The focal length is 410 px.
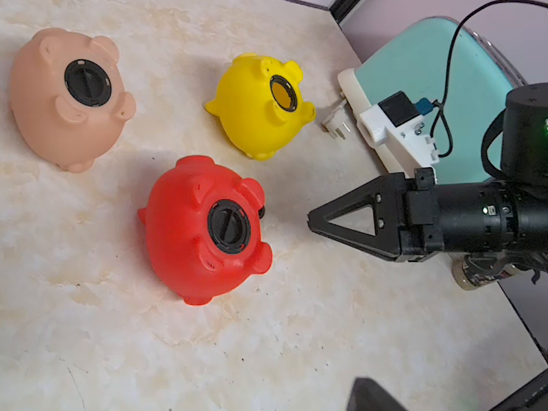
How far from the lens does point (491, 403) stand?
1.970 ft

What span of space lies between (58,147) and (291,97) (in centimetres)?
28.9

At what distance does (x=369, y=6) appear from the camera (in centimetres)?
99.0

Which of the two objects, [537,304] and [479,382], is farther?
[537,304]

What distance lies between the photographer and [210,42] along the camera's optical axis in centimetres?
60.6

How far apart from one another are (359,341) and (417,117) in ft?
0.78

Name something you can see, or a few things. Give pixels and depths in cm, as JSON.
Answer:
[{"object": "peach-pink", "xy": [88, 83], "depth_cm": 31.5}]

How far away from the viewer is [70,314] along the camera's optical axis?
0.32 meters

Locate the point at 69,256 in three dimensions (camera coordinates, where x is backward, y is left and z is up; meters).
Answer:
(-0.334, 0.181, -0.044)

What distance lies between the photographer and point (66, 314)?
0.31 m

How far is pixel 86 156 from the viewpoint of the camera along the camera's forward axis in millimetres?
336

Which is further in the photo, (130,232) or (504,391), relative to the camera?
(504,391)

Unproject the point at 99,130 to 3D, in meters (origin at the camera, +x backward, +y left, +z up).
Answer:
(-0.319, 0.148, 0.060)

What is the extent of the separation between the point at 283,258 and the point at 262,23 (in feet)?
1.39

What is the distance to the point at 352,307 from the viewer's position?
1.736ft

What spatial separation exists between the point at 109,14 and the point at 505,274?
0.64m

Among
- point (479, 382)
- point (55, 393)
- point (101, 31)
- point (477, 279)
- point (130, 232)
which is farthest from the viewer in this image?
point (477, 279)

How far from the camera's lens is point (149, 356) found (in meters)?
0.34
